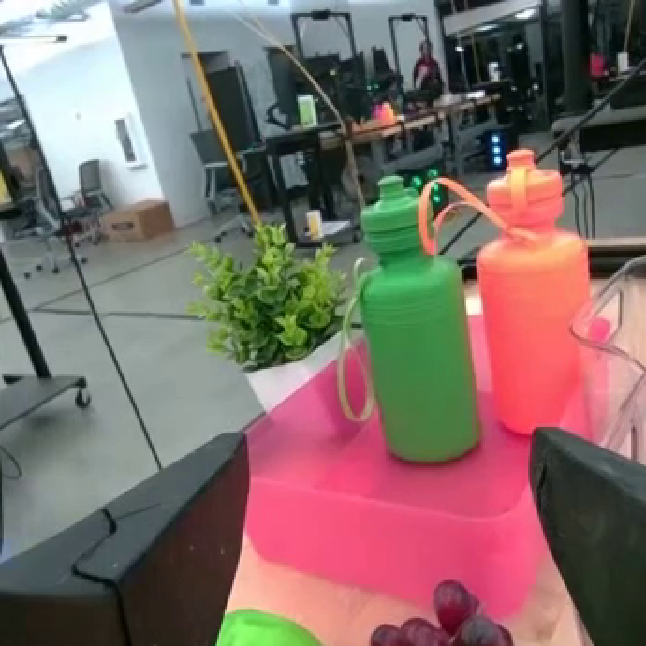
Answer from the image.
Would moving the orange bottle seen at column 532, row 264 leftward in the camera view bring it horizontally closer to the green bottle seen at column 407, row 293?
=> yes
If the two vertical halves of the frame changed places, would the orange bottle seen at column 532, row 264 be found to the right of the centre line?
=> no
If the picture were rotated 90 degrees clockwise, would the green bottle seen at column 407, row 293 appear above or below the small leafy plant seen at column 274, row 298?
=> below
